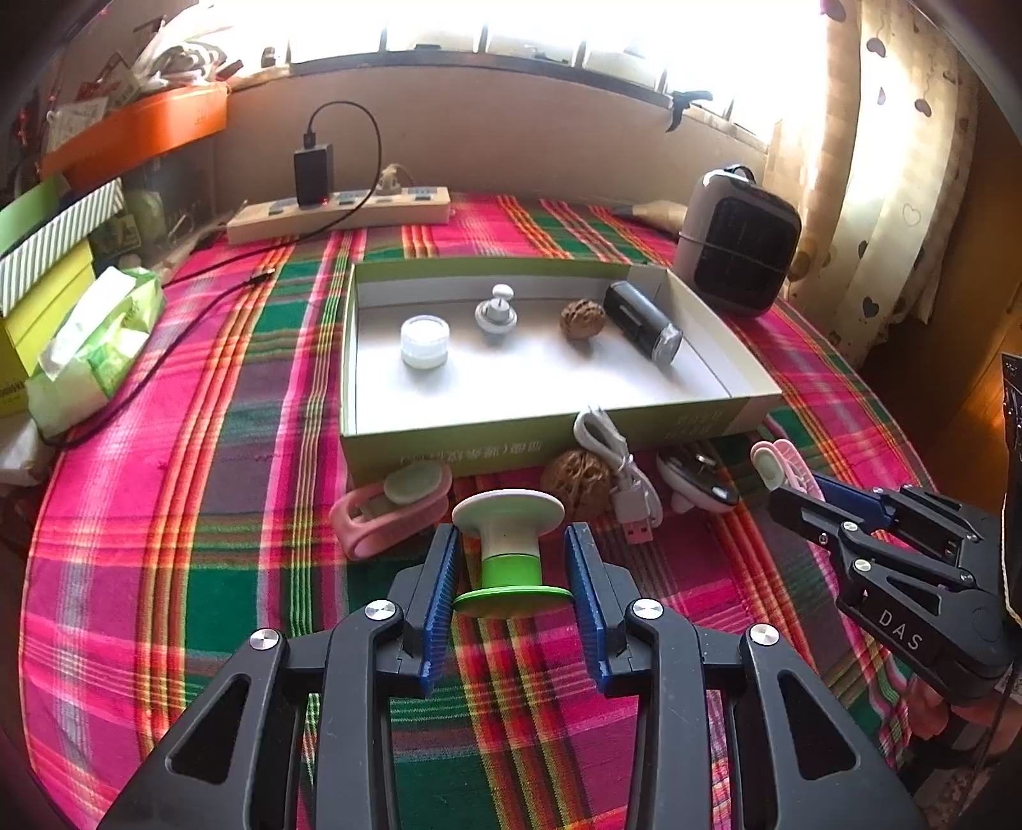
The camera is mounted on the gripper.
**Image-space vertical direction needed to move the black shaver onto the walnut: up or down?**
down

**If the green box at (511, 441) were pushed to the black shaver, would it move closer to the viewer or farther from the viewer?**
farther

**From the camera's point of view, does the power strip need to move closer or farther to get to the white cap at (425, 342)?**
closer

**The black shaver doesn't move. Which way, right or left, does the white cap at (425, 342) need to travel in the image to reach it?**
right

